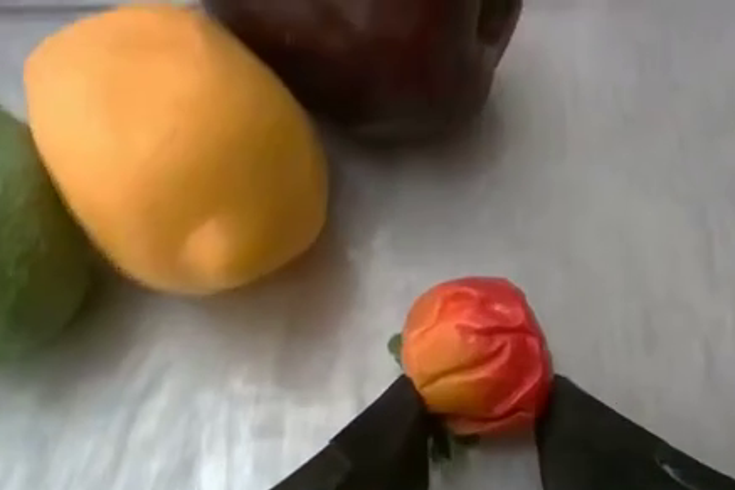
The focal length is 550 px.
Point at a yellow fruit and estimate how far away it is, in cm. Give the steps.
Pixel: (179, 143)
Edge pixels: (66, 200), (287, 90)
Size in the image = √((287 - 66)² + (200 - 90)²) = 247 px
True size ≈ 4.5 cm
Distance = focal length × true size / size in the image = 550 × 4.5 / 247 = 10.0 cm
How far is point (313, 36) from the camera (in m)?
0.110
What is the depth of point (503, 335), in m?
0.098
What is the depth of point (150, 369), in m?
0.123
